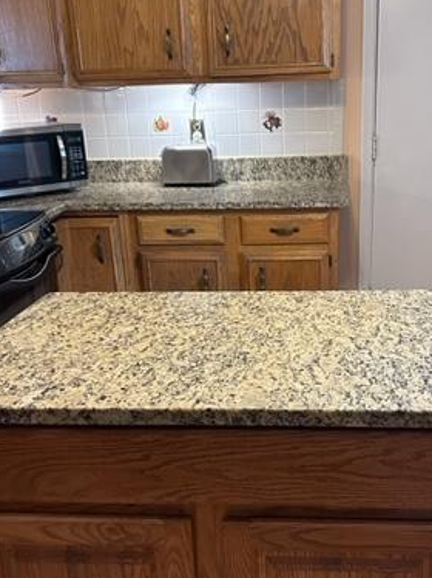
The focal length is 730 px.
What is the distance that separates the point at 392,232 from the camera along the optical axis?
3.68m

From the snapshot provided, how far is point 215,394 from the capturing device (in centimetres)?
114

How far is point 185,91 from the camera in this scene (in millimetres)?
3689

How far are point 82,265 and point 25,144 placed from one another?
597 millimetres

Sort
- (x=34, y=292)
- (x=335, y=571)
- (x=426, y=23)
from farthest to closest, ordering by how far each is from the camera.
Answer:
1. (x=426, y=23)
2. (x=34, y=292)
3. (x=335, y=571)

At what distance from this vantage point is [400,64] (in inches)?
136

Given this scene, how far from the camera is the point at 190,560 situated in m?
1.22

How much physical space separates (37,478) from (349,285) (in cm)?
278

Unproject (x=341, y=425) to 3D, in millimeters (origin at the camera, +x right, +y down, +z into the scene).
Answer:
(190, 207, 1077)

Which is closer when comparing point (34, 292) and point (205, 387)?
point (205, 387)

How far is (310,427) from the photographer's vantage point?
110 centimetres

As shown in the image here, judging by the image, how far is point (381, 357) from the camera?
4.17 ft

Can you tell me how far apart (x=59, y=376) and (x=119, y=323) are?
29 centimetres

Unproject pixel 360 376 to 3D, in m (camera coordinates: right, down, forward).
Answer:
(0.24, 0.14, 1.19)

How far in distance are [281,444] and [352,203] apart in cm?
270

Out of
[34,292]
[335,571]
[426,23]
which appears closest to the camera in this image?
[335,571]

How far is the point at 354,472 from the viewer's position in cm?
112

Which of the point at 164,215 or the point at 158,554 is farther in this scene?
the point at 164,215

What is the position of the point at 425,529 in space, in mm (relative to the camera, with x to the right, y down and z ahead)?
(337, 387, 1125)

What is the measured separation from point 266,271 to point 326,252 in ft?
0.92

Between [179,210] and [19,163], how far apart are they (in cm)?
78

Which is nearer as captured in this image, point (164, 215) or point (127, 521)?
point (127, 521)

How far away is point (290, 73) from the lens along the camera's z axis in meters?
3.29
